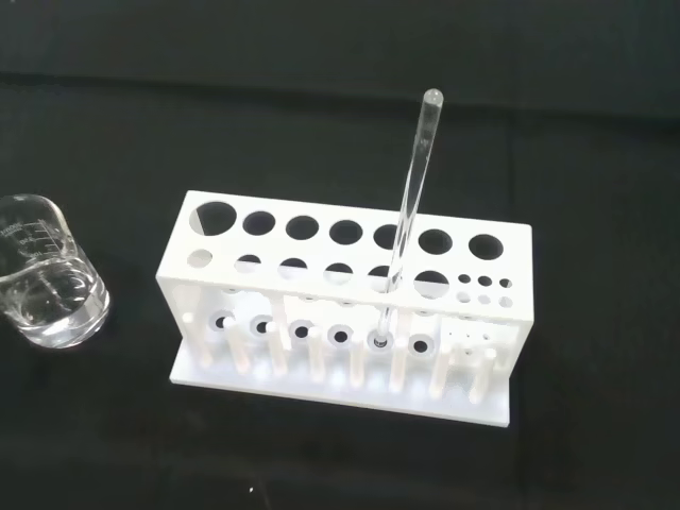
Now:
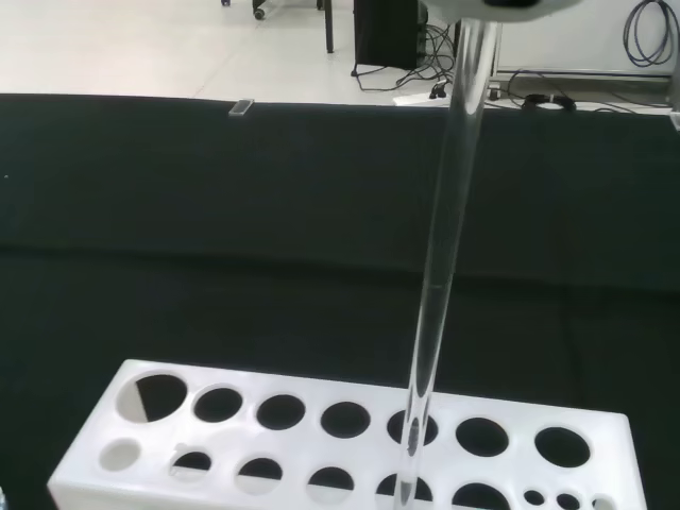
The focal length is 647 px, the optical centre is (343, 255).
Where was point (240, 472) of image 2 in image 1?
[280, 266]
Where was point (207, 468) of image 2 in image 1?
[258, 264]
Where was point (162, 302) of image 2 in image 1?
[186, 130]
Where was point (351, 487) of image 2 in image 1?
[351, 273]
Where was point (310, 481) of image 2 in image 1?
[325, 271]
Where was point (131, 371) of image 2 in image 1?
[194, 199]
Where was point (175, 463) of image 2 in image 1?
[237, 262]
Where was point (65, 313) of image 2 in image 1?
[108, 140]
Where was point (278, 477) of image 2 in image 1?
[304, 269]
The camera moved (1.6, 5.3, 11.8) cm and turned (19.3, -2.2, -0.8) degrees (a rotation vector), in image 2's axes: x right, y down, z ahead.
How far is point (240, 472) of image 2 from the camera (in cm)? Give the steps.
Match in image 1: (280, 266)
Lens distortion: small
Corrected for the turn = (280, 266) rotated by (-19.3, 2.2, 0.8) degrees = (300, 493)
Parallax in x = 300 - 240 = 60 px
Pixels from centre = 300 - 343 = -43 px
Depth = (focal length * move right - pixels from centre * move ahead) / parallax = (647 * 1.6 - (-43) * 11.8) / 60 = (1035.2 - (-507.4)) / 60 = 1542.6 / 60 = 25.7 cm
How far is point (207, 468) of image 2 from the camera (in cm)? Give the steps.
Match in image 1: (258, 264)
Lens distortion: small
Corrected for the turn = (258, 264) rotated by (-19.3, 2.2, 0.8) degrees = (277, 490)
Parallax in x = 277 - 207 = 70 px
Pixels from centre = 277 - 343 = -66 px
Depth = (focal length * move right - pixels from centre * move ahead) / parallax = (647 * 1.6 - (-66) * 11.8) / 70 = (1035.2 - (-778.8)) / 70 = 1814 / 70 = 25.9 cm
